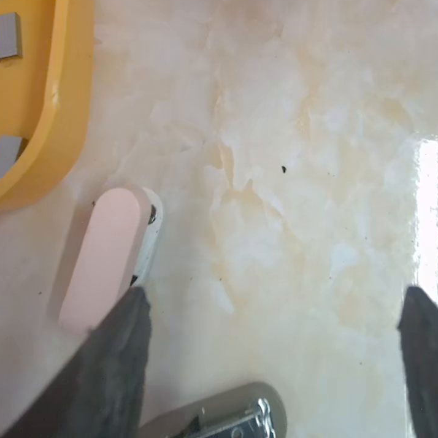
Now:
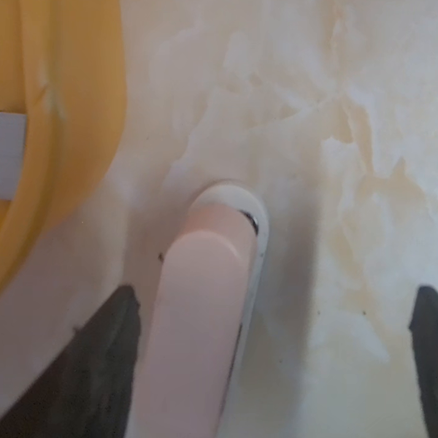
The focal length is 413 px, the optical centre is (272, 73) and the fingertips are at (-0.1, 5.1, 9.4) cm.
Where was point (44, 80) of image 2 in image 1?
[55, 90]
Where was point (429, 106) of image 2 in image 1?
[269, 148]
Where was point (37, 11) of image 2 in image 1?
[57, 61]
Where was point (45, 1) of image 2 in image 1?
[61, 58]
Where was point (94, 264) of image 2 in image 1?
[47, 239]
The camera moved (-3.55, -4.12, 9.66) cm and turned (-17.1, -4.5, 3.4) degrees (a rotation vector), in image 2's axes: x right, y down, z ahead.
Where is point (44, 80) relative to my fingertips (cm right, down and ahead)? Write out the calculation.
Match in image 1: (55, 90)
Lens distortion: small
With the camera's turn undone = (55, 90) rotated by (17.1, 4.5, -3.4) degrees = (87, -22)
Shift in y = -22 − 80 = -102 px
Pixels from centre = -22 − 73 = -95 px
Depth = (focal length × move down − pixels from centre × move ahead) / shift = (413 × (-4.12) − (-95) × 9.66) / (-102) = (-1701.56 − (-917.7)) / (-102) = -783.86 / (-102) = 7.7 cm
Right of the camera = (x − centre x) × depth / focal length = (44 − 272) × 7.7 / 413 = -4.3 cm
Down from the camera = (y − centre y) × depth / focal length = (80 − 73) × 7.7 / 413 = 0.1 cm
Offset = (right, down, depth) − fingertips = (-4.3, 0.1, 7.7) − (-0.1, 5.1, 9.4) = (-4.2, -5.0, -1.7) cm
Is that point where the fingertips would close? no
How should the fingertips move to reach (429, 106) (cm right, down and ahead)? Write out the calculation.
Match in image 1: (269, 148)
Lens distortion: small
With the camera's turn undone = (269, 148) rotated by (17.1, 4.5, -3.4) degrees = (302, 23)
Shift in x = 302 − 429 = -127 px
Pixels from centre = 302 − 272 = 30 px
Depth = (focal length × move right − pixels from centre × move ahead) / shift = (413 × (-3.55) − 30 × 9.66) / (-127) = (-1466.15 − 289.8) / (-127) = -1755.95 / (-127) = 13.8 cm
Right of the camera = (x − centre x) × depth / focal length = (429 − 272) × 13.8 / 413 = 5.2 cm
Down from the camera = (y − centre y) × depth / focal length = (106 − 73) × 13.8 / 413 = 1.1 cm
Offset = (right, down, depth) − fingertips = (5.2, 1.1, 13.8) − (-0.1, 5.1, 9.4) = (5.3, -4.0, 4.4) cm
Is that point where the fingertips would close? no
